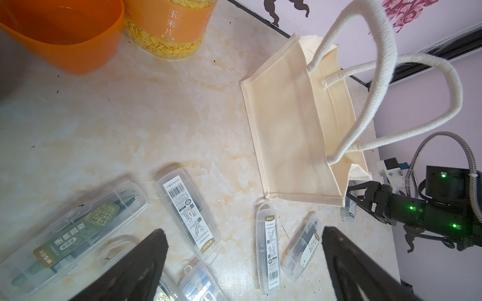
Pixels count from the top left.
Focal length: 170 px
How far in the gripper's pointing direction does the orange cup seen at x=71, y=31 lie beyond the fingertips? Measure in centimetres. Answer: In the pointing direction, the distance still to close between the jaws and the orange cup seen at x=71, y=31 is 20.2 cm.
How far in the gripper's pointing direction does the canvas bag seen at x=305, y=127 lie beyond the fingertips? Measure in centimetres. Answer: In the pointing direction, the distance still to close between the jaws and the canvas bag seen at x=305, y=127 is 16.6 cm.
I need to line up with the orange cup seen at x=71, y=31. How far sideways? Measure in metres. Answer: With respect to the gripper tips, the lateral displacement of the orange cup seen at x=71, y=31 is 0.230 m to the left.
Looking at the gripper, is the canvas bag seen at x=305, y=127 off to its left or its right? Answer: For alignment with the canvas bag seen at x=305, y=127, the direction of travel is right.
